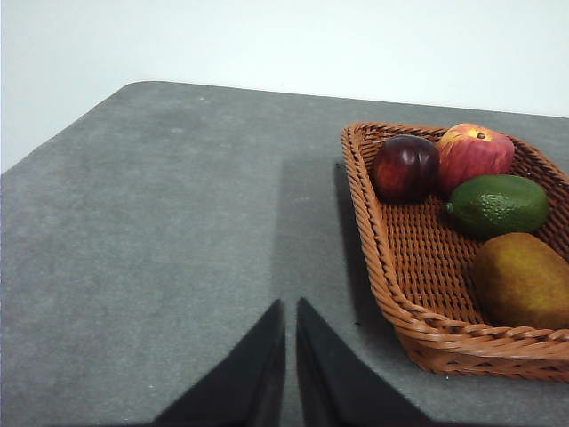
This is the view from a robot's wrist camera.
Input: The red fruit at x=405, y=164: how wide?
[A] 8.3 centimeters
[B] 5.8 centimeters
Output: B
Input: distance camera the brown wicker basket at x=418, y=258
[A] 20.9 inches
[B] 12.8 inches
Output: B
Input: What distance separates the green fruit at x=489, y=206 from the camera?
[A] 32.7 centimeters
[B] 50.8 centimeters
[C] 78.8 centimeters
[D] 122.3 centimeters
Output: A
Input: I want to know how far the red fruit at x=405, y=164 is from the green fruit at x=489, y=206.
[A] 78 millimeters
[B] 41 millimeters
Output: A
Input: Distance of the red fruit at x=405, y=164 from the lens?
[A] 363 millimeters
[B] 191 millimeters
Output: A
